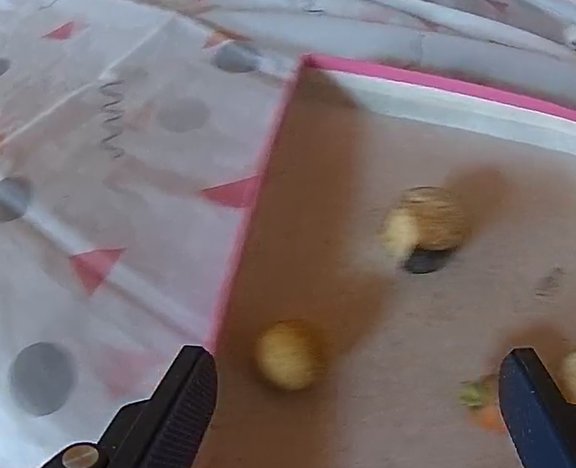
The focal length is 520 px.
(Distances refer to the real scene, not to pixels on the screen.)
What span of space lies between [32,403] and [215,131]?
0.172m

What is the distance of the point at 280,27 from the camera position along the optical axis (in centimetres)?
34.6

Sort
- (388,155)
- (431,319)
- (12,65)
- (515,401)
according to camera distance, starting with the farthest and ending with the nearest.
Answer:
(12,65), (388,155), (431,319), (515,401)

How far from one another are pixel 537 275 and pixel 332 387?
11.7 cm

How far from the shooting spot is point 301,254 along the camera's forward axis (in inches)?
8.92

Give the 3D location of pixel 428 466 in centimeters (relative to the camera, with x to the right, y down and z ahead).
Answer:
(4.9, 8.6, 17.0)

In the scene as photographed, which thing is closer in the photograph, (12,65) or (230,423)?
(230,423)

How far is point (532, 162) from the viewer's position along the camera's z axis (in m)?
0.277

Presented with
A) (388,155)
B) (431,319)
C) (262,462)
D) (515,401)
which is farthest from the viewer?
(388,155)

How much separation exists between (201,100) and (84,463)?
0.825ft

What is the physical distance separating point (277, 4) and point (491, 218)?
23.8 centimetres

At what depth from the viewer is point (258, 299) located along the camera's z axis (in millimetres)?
211

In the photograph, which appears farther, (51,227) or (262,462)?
(51,227)

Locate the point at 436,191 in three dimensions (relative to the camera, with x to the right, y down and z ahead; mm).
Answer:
(66, -19, 222)

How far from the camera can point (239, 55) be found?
1.067 feet

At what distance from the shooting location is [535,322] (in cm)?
21.0

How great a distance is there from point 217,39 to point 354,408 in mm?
256

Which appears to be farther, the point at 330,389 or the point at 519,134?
the point at 519,134

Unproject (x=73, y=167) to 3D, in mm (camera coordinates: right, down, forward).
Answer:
(-115, -34, 256)

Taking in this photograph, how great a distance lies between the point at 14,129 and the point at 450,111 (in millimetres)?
261

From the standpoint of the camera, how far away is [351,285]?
21.8 centimetres

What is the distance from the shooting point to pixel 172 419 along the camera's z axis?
0.090 m

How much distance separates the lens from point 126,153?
26.6 centimetres
